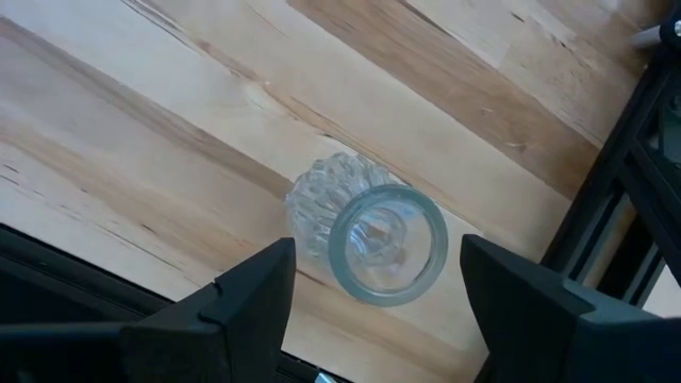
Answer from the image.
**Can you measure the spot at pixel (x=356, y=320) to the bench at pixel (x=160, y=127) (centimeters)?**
16.6 cm

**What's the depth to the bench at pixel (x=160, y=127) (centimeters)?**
19.1 cm

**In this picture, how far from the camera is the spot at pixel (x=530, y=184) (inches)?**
9.5 in

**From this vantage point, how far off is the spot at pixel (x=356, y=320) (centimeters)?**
22.3 cm

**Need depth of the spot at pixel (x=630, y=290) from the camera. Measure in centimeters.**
23.9 cm

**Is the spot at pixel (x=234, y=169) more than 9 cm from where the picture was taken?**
yes

